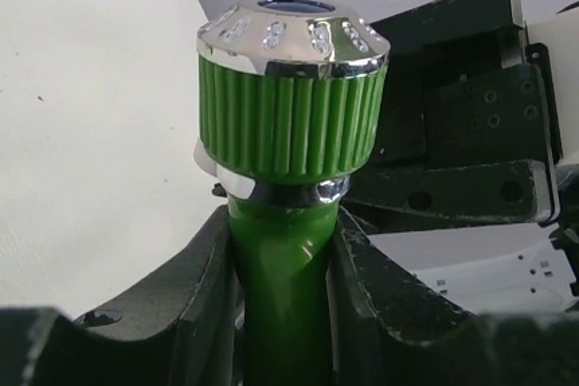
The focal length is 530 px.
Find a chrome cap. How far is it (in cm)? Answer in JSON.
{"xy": [281, 38], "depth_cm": 9.4}
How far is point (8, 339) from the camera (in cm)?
3.3
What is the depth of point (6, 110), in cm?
41.5
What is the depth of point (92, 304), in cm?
41.7
